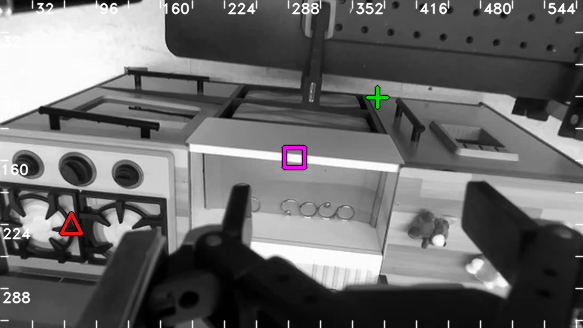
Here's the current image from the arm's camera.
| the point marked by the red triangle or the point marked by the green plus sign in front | point marked by the red triangle |
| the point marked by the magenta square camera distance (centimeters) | 62.4 |
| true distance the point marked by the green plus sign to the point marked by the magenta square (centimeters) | 49.7 |
